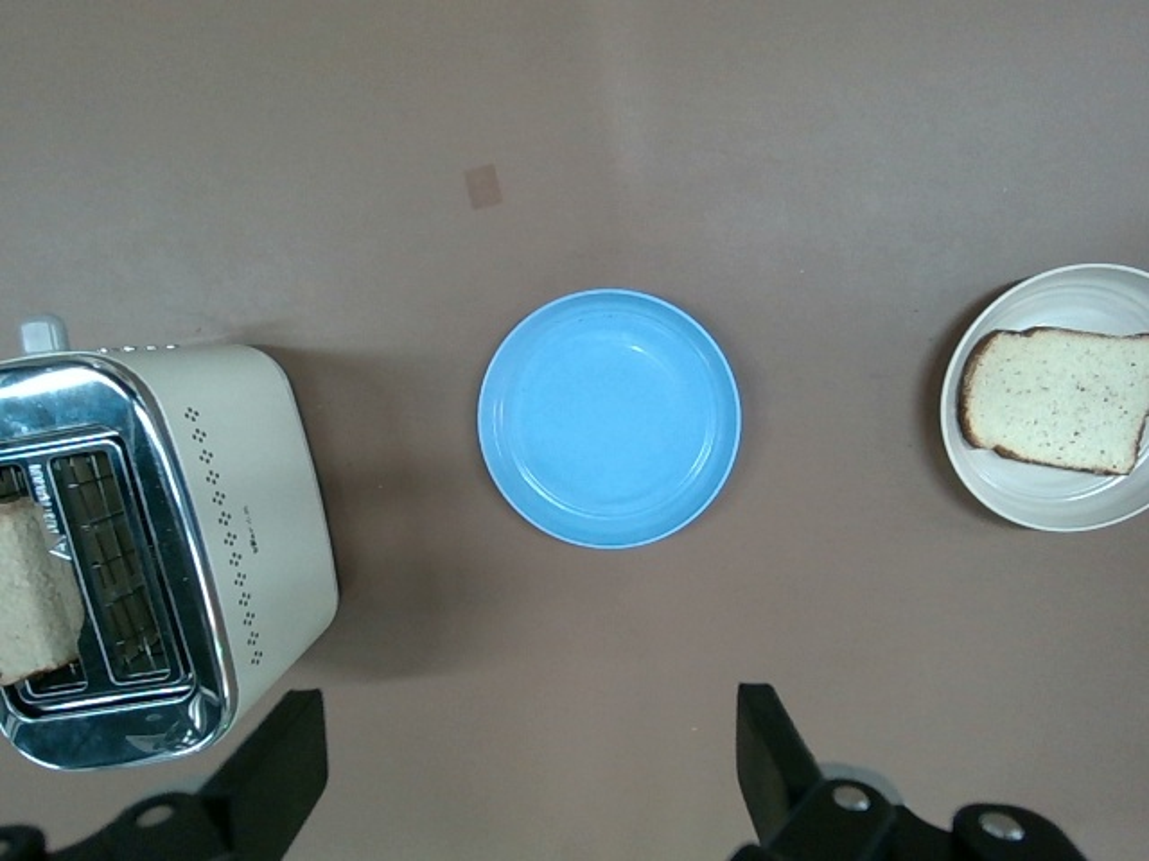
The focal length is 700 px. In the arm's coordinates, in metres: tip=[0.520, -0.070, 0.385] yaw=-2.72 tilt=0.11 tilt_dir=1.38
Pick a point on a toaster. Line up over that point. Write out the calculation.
Toaster: pixel (162, 458)
Spot straight below the gripper: (599, 428)
Gap right in the picture: about -0.238 m
Gap up in the picture: about 0.015 m (as if seen from straight overhead; perspective puts the point's pixel below the landing spot)
Picture right, in the arm's axes = (cos(yaw), sin(yaw)) = (cos(-2.72), sin(-2.72)) = (-0.912, -0.409)
Picture up, in the arm's axes = (-sin(yaw), cos(yaw)) = (0.409, -0.912)
Move = gap right * picture right + gap up * picture up = -0.238 * (-0.912, -0.409) + 0.015 * (0.409, -0.912) = (0.223, 0.084) m
New position = tip + move = (0.520, -0.070) + (0.223, 0.084) = (0.743, 0.014) m
Length of the move = sqrt(0.223^2 + 0.084^2) = 0.238 m
Lined up already (within 0.02 m)? 0.238 >= 0.02, so no
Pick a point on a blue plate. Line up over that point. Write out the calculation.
Blue plate: pixel (607, 399)
Spot straight below the gripper: (599, 428)
Gap right in the picture: about 0.007 m
Gap up in the picture: about 0.023 m
Picture right, in the arm's axes = (cos(yaw), sin(yaw)) = (cos(-2.72), sin(-2.72)) = (-0.912, -0.409)
Picture up, in the arm's axes = (-sin(yaw), cos(yaw)) = (0.409, -0.912)
Move = gap right * picture right + gap up * picture up = 0.007 * (-0.912, -0.409) + 0.023 * (0.409, -0.912) = (0.003, -0.024) m
New position = tip + move = (0.520, -0.070) + (0.003, -0.024) = (0.523, -0.094) m
Length of the move = sqrt(0.003^2 + (-0.024)^2) = 0.024 m
Lined up already (within 0.02 m)? 0.024 >= 0.02, so no
